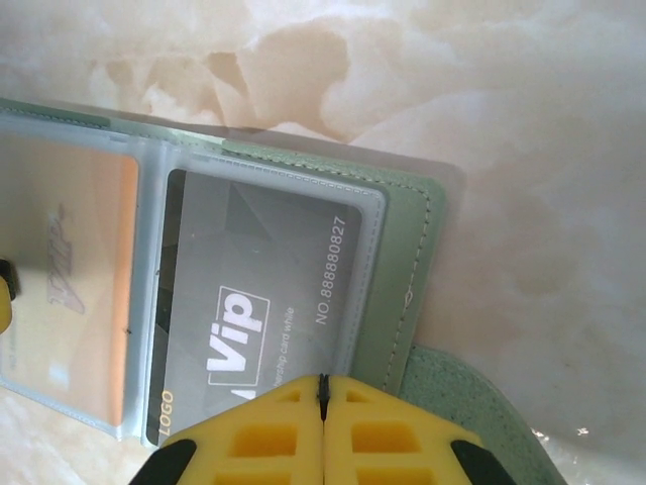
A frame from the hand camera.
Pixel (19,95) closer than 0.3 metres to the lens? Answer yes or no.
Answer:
Yes.
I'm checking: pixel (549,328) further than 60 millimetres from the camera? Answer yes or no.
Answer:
Yes.
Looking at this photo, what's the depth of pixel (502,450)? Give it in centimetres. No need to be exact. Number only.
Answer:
9
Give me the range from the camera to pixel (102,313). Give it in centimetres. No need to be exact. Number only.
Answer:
12
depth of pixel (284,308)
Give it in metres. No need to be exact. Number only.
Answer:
0.10
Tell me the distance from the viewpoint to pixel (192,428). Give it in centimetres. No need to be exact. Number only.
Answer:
7
